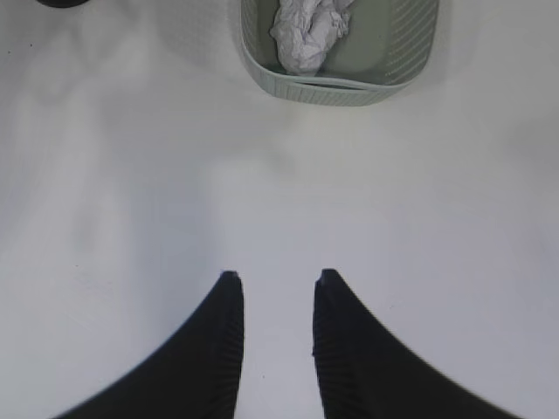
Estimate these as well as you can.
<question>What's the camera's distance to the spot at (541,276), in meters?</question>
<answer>0.411m</answer>
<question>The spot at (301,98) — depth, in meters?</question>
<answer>0.389m</answer>
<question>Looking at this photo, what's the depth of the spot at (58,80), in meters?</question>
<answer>0.402m</answer>
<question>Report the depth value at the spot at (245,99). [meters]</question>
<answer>0.411m</answer>
